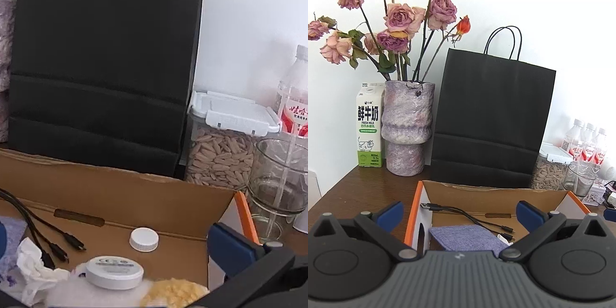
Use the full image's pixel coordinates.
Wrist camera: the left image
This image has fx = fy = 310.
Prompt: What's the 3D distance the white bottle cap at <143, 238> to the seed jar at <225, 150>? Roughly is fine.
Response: about 6 inches

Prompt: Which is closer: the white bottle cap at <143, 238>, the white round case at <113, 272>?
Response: the white round case

